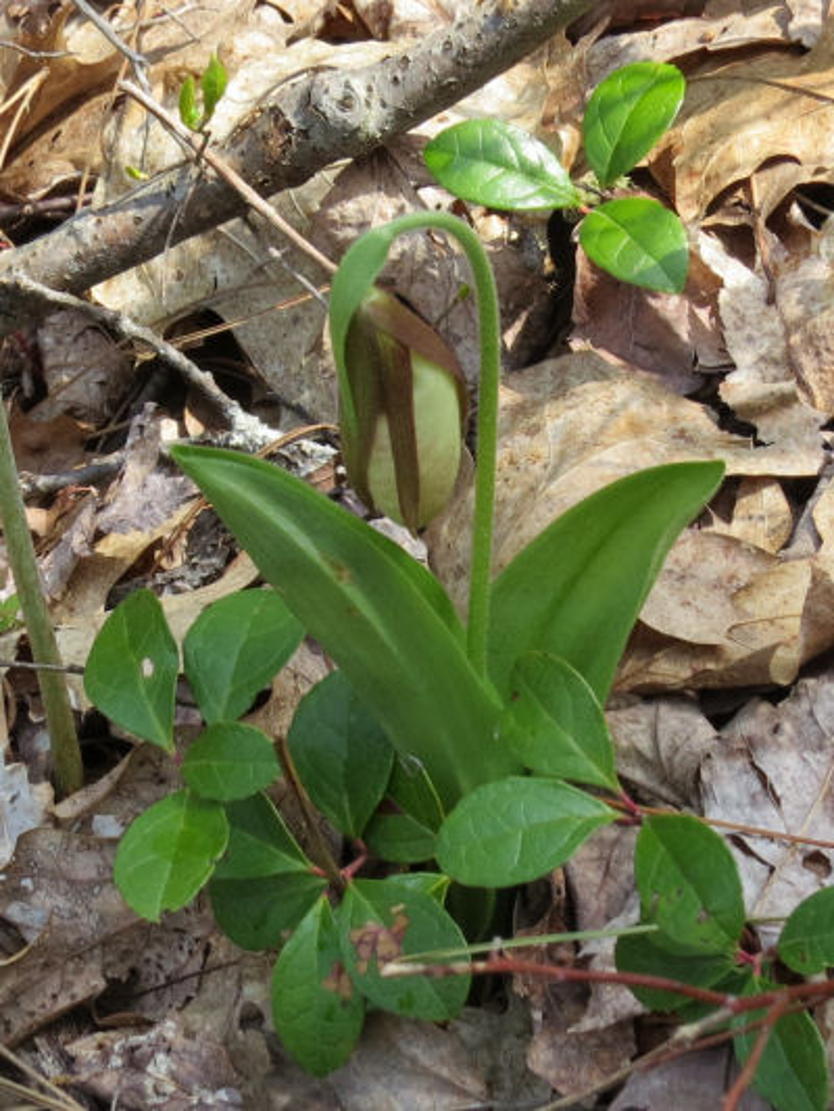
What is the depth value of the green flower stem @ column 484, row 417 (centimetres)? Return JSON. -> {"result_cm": 39.2}
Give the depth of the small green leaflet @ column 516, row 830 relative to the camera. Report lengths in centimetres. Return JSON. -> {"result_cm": 38.8}
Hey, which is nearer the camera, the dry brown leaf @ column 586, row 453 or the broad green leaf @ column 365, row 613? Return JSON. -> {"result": "broad green leaf"}
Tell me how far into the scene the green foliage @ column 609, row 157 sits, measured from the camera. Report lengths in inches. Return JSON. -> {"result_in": 21.2}
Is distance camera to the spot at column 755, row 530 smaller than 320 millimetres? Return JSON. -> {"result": false}
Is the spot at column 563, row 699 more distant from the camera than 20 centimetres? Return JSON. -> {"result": true}
